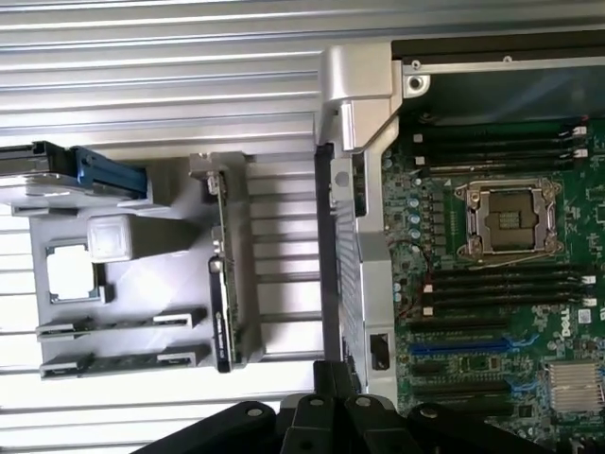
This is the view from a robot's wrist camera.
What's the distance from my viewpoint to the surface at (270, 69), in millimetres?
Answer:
371 mm
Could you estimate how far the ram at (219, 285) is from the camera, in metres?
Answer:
0.292 m
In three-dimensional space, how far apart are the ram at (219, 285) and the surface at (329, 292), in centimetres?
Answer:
11.4 cm
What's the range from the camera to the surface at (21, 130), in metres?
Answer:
0.373 m
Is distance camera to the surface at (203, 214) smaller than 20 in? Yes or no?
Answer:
yes
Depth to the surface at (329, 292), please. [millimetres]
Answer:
358 mm
